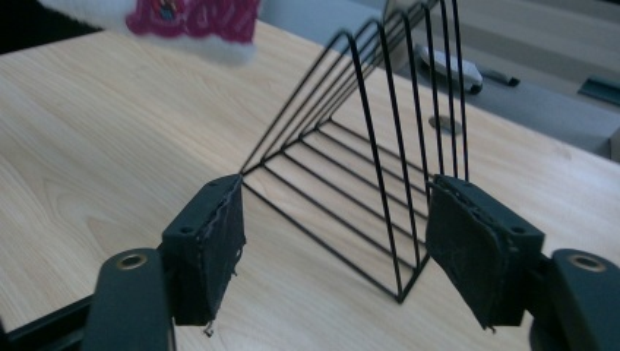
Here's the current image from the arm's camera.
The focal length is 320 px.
Which object, point [255, 176] or point [123, 108], has more distance to the camera?
a) point [123, 108]
b) point [255, 176]
a) point [123, 108]

quick check: point [29, 316] or point [448, 163] closer to cam?
a) point [29, 316]
b) point [448, 163]
a) point [29, 316]

How far does the camera sit from point [342, 108]?
a) 44.0 cm
b) 83.8 cm
c) 23.1 cm
d) 12.1 cm
a) 44.0 cm

Guess how far point [541, 54] is from the lens.
a) 69.8 cm
b) 116.0 cm
b) 116.0 cm

What's the as-the-crow-flies distance from point [541, 54] to point [29, 316]?
a) 151.4 cm
b) 322.3 cm
a) 151.4 cm

Estimate how far from the lens point [350, 139] is.
a) 39.3 cm
b) 25.4 cm
a) 39.3 cm

